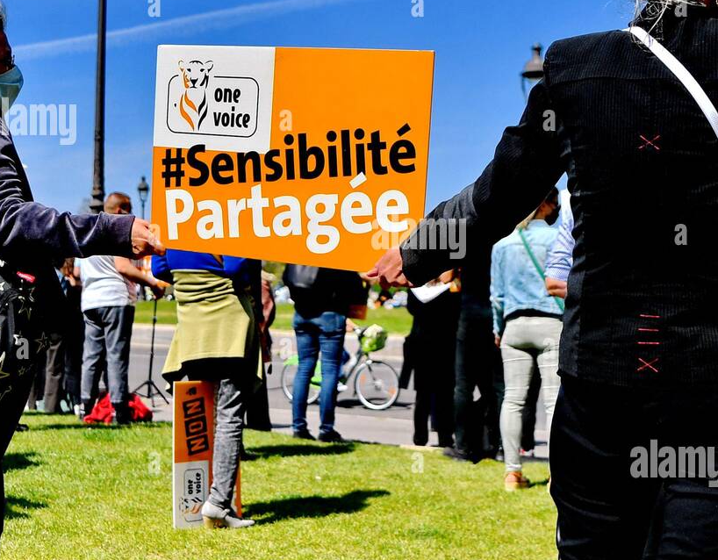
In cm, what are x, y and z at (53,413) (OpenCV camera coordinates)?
(-288, 126, 1107)

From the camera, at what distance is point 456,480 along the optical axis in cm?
775

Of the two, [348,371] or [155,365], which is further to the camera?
[155,365]

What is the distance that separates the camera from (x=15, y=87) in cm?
354

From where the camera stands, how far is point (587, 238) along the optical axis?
233 cm

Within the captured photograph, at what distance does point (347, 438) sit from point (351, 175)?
830 cm

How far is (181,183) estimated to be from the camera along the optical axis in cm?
420

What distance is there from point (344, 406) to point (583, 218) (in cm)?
1341

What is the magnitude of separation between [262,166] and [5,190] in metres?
1.19

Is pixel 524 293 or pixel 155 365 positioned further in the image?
pixel 155 365

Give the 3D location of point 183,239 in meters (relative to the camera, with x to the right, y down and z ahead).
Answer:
(-0.63, -0.15, 4.17)

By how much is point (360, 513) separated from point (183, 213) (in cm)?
287

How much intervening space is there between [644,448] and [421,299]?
7.32 m

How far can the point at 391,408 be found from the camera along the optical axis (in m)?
15.6

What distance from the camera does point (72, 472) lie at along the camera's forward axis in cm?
726

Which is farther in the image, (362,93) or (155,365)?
(155,365)

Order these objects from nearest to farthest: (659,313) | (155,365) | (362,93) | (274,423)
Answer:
1. (659,313)
2. (362,93)
3. (274,423)
4. (155,365)

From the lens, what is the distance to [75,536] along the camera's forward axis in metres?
5.64

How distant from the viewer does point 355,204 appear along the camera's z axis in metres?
3.90

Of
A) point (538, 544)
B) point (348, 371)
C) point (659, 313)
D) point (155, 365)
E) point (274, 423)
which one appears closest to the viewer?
point (659, 313)

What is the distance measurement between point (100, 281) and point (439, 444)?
11.0 feet

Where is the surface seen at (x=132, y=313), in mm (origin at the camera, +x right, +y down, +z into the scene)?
(-2030, 304, 10503)

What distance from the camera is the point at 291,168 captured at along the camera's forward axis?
13.4 feet
